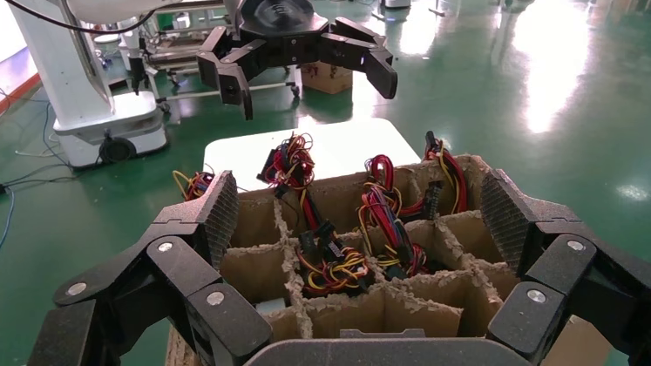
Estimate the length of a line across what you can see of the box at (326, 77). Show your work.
Actual size: about 46.3 cm
Edges: (302, 72), (351, 84)
Size in the image = sqrt((351 - 302)^2 + (84 - 72)^2) = 50 px
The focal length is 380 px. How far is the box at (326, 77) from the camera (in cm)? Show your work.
Depth = focal length * actual size / size in the image = 380 * 46.3 / 50 = 351.9 cm
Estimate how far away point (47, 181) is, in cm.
243.0
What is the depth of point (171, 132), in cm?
290.5
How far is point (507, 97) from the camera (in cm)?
323.6
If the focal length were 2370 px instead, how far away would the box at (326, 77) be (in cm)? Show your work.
Depth = focal length * actual size / size in the image = 2370 * 46.3 / 50 = 2194.6 cm
